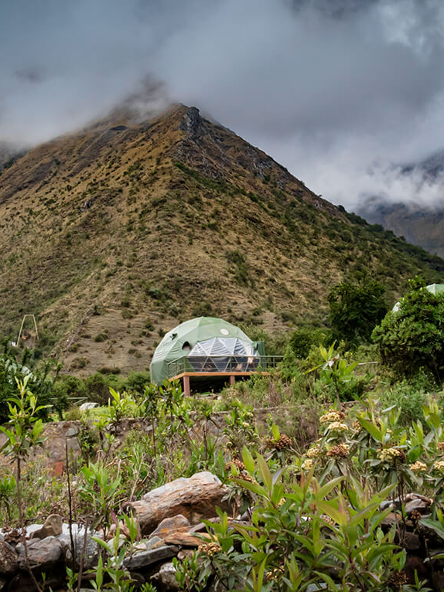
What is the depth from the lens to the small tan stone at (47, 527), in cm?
301.2
